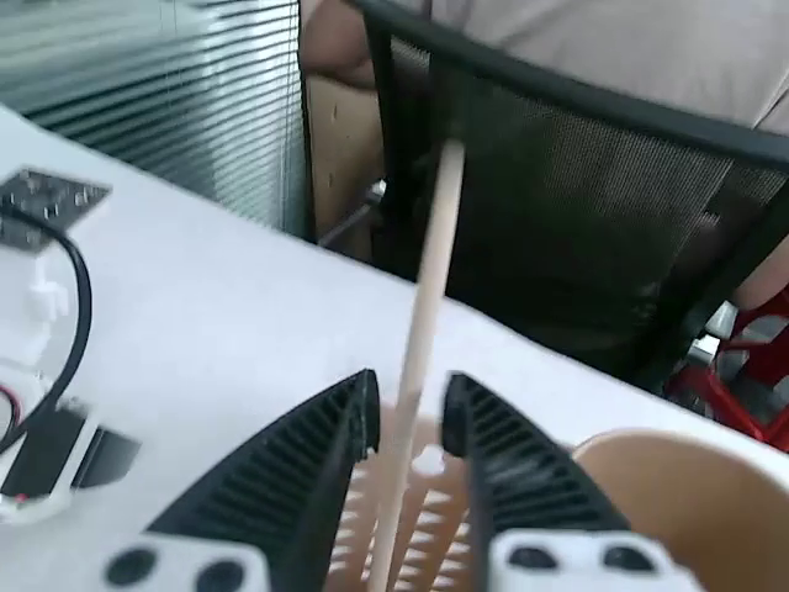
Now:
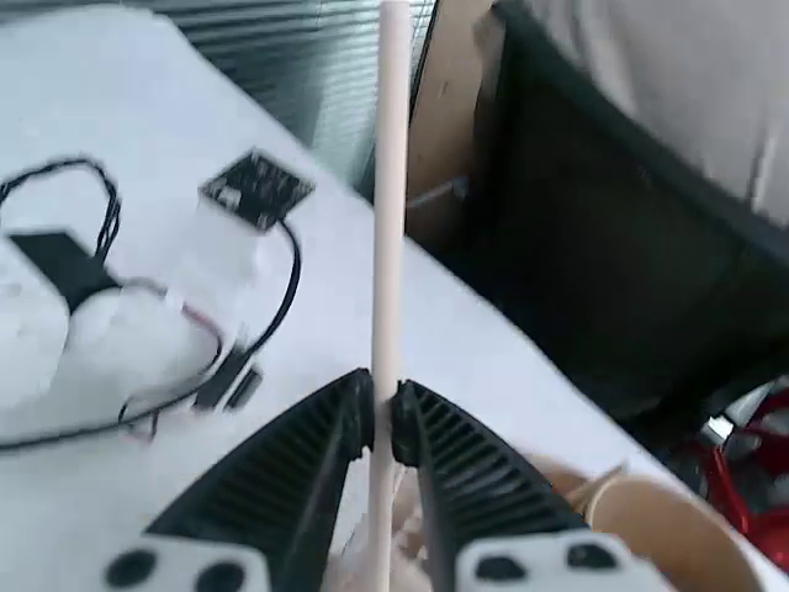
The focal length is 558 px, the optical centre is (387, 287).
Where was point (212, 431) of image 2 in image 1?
hidden
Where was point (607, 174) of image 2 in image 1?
[530, 143]
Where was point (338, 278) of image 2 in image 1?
[271, 333]
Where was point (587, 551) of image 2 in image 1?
on the gripper
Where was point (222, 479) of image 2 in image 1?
on the gripper
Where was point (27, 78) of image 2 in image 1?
out of view
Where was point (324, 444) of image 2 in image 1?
on the gripper
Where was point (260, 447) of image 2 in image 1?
on the gripper
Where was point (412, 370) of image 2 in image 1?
hidden
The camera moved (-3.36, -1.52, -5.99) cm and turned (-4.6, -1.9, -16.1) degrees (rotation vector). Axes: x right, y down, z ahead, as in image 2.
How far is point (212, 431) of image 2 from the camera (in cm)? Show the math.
Match in image 1: hidden, so can't triangulate
Estimated depth ≈ 38.0 cm
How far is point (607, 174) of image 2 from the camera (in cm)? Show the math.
Match in image 1: (530, 143)
Lens distortion: small
Corrected for the turn = (530, 143) rotated by (4.6, 1.9, 16.1) degrees = (595, 143)
Disparity in y = 143 − 174 = -31 px
Pixels from centre = 143 − 287 = -144 px
Depth = (focal length × move down − pixels from centre × move ahead) ÷ disparity = (558 × (-1.52) − (-144) × (-5.99)) ÷ (-31) = (-848.16 − 862.56) ÷ (-31) = -1710.72 ÷ (-31) = 55.2 cm
